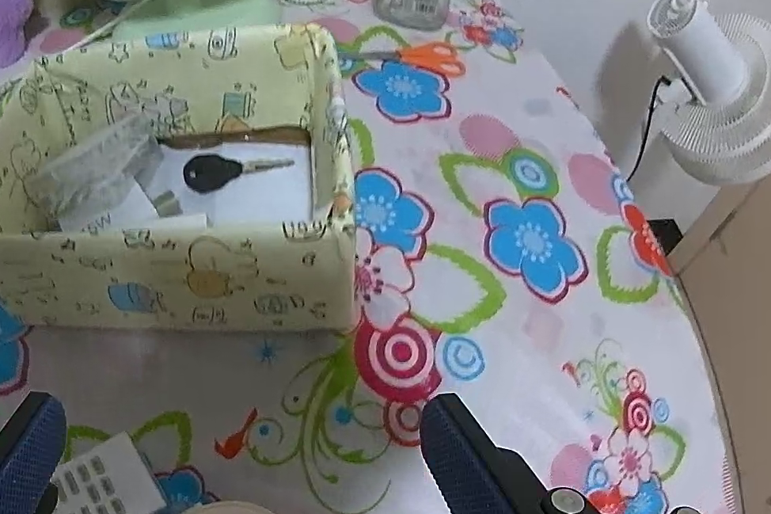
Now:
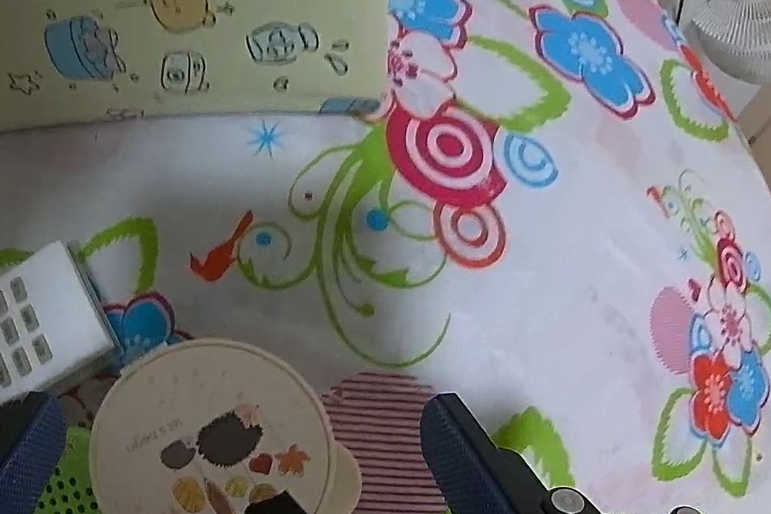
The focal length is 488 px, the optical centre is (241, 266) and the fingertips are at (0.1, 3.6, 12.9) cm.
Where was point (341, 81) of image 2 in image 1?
[320, 322]
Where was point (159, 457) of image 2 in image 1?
out of view
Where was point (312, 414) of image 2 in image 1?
out of view
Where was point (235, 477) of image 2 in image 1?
out of view
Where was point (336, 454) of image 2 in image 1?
out of view
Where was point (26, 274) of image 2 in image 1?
[102, 455]
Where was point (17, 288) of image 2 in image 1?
[97, 464]
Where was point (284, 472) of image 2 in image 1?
out of view
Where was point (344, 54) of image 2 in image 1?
[322, 308]
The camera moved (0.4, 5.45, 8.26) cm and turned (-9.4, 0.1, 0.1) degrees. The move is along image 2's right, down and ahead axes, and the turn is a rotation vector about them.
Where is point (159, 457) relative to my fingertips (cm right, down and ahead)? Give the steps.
Match in image 1: out of view, so can't triangulate
Depth by eye ~ 13.5 cm
Right of the camera ~ -2.4 cm
Down from the camera ~ 5.6 cm
Offset = (right, down, depth) - fingertips = (-2.4, 5.6, 13.5) - (0.1, 3.6, 12.9) = (-2.5, 2.0, 0.6) cm
Is that point where the fingertips would close? no
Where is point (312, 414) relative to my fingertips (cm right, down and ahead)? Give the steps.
Match in image 1: out of view, so can't triangulate
Depth by eye ~ 14.2 cm
Right of the camera ~ 2.1 cm
Down from the camera ~ 4.5 cm
Offset = (right, down, depth) - fingertips = (2.1, 4.5, 14.2) - (0.1, 3.6, 12.9) = (2.0, 0.9, 1.3) cm
Is that point where the fingertips would close? maybe
